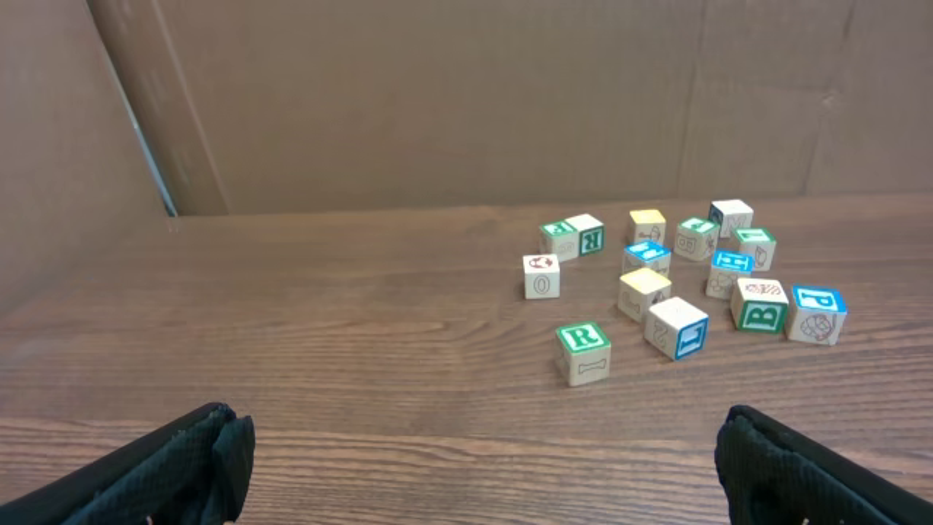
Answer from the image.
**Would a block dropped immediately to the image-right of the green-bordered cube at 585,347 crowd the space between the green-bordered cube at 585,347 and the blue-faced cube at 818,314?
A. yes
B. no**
A

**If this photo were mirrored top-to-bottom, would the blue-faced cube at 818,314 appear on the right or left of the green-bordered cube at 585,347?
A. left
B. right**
B

